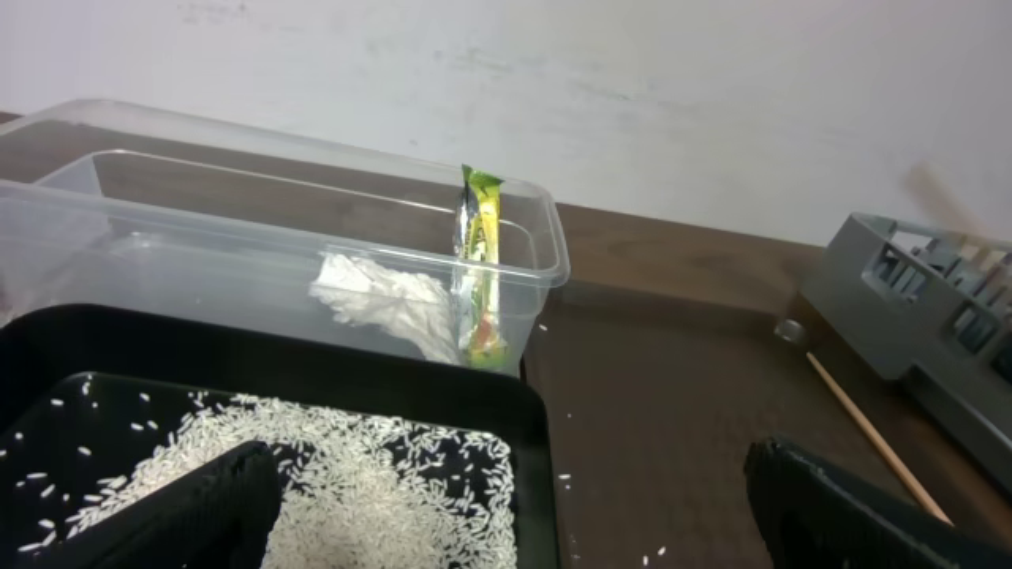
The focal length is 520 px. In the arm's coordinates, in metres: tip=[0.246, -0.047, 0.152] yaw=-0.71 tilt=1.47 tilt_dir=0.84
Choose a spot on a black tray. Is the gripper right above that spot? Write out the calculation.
Black tray: at (65, 342)
Where the gripper would land: below the picture
Error right in the picture ≈ -0.201 m
Error up in the picture ≈ 0.143 m
Picture right, in the arm's axes = (cos(yaw), sin(yaw)) = (cos(-0.71), sin(-0.71)) = (0.758, -0.652)
Picture up, in the arm's axes = (-sin(yaw), cos(yaw)) = (0.652, 0.758)
Move = error right × picture right + error up × picture up = -0.201 × (0.758, -0.652) + 0.143 × (0.652, 0.758) = (-0.059, 0.239) m
Goal = tip + move = (0.246, -0.047) + (-0.059, 0.239) = (0.187, 0.192) m
Length of the move = √((-0.059)² + 0.239²) = 0.246 m
Lined up (within 0.02 m)? 0.246 ≥ 0.02, so no
